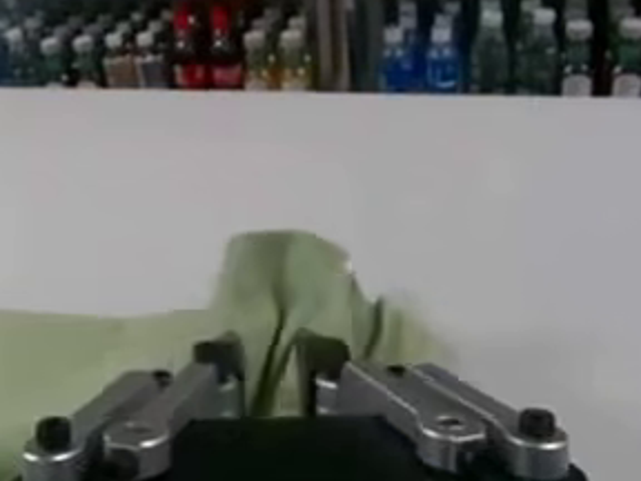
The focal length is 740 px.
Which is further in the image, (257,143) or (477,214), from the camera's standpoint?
(257,143)

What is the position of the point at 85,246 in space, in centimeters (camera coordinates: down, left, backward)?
(0.3, 14.2, -43.4)

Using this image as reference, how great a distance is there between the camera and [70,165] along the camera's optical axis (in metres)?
0.52

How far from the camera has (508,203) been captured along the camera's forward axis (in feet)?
1.43

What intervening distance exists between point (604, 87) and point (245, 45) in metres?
0.61

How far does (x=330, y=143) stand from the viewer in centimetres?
51.0

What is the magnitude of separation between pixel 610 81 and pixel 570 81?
63 millimetres

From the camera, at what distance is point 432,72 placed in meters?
1.27

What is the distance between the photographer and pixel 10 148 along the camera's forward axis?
549 millimetres

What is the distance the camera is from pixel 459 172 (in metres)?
0.47

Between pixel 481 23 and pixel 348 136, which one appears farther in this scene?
pixel 481 23

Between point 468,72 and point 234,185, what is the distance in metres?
0.90

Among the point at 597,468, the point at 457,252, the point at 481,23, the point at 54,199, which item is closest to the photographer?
the point at 597,468

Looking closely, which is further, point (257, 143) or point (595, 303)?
point (257, 143)

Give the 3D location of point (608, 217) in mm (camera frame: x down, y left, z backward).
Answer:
(-14, -156, -417)

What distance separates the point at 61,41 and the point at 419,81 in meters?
0.72

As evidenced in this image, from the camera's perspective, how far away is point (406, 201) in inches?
17.55

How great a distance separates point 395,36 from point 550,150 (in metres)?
0.84

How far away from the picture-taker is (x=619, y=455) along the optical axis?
29.8 centimetres

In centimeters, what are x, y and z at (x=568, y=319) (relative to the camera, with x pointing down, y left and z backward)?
(3.6, -11.4, -35.9)

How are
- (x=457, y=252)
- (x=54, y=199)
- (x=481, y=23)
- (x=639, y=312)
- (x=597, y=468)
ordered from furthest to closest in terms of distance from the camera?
(x=481, y=23)
(x=54, y=199)
(x=457, y=252)
(x=639, y=312)
(x=597, y=468)

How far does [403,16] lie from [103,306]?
106.9cm

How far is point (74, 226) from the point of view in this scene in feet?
1.49
